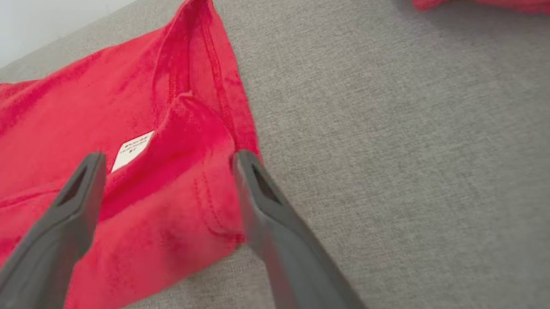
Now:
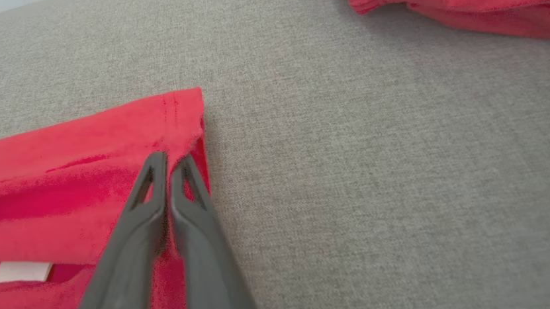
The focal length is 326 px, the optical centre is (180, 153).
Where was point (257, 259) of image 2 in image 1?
[371, 282]
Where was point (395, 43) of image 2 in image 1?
[467, 37]
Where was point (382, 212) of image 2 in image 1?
[489, 222]
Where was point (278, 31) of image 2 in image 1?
[339, 39]
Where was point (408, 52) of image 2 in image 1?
[483, 46]
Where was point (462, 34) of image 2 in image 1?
[537, 18]
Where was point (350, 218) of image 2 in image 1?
[457, 232]
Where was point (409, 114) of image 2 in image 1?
[497, 115]
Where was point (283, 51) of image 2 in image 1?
[349, 60]
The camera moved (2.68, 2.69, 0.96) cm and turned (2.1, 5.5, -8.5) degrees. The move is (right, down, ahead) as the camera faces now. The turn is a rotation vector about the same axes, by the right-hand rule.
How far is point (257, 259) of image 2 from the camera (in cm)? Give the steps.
Match in image 1: (371, 282)
Lens distortion: small
Without the rotation = (371, 282) rotated by (-2.1, -5.5, 8.5) degrees = (313, 313)
Shift in x = 313 - 257 = 56 px
Pixels from centre = 313 - 180 = 133 px
Depth = (focal length * move right - pixels from centre * move ahead) / shift = (326 * 2.68 - 133 * 0.96) / 56 = (873.68 - 127.68) / 56 = 746 / 56 = 13.3 cm
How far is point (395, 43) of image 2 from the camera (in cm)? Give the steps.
Match in image 1: (467, 37)
Lens distortion: too large to triangulate
Estimated depth ≈ 17.6 cm
